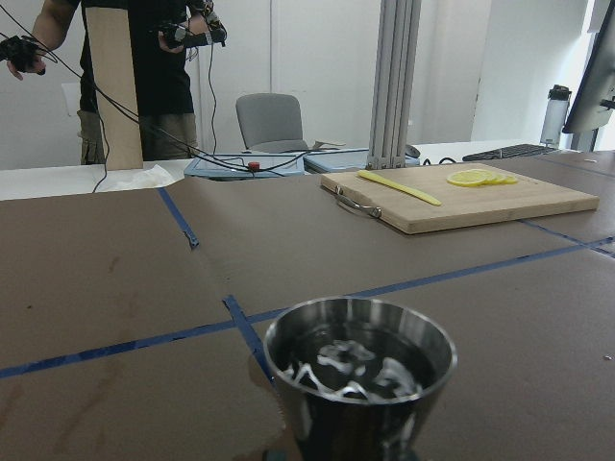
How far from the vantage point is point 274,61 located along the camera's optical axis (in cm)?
260.6

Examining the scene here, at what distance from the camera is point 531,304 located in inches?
14.69

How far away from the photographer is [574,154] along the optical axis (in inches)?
41.31

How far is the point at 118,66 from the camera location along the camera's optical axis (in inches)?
44.32

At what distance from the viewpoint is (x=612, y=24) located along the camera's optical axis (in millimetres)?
1049

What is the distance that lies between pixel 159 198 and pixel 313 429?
1.633 ft

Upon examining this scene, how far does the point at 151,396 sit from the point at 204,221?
0.304 metres

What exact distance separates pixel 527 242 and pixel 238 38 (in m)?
2.337

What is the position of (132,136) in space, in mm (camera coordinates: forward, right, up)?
(1188, -467, 256)

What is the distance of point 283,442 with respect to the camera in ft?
0.758

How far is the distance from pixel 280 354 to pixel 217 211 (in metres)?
0.369

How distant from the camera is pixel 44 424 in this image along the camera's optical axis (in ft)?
0.777

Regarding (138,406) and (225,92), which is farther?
(225,92)

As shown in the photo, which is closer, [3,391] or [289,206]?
[3,391]

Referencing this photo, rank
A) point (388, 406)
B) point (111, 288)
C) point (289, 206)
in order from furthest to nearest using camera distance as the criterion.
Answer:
point (289, 206) → point (111, 288) → point (388, 406)

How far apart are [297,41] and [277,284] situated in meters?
2.523

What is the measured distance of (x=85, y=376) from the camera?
274 millimetres

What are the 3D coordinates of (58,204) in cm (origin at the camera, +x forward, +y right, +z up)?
(59.0, -33.1, 3.8)

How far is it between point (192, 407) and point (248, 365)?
0.154 ft

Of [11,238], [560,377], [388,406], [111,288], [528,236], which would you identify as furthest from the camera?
[528,236]

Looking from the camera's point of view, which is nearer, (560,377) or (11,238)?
(560,377)

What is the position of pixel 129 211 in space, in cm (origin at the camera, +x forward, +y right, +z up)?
(56.9, -22.8, 2.7)

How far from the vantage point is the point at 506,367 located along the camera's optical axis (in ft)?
0.965
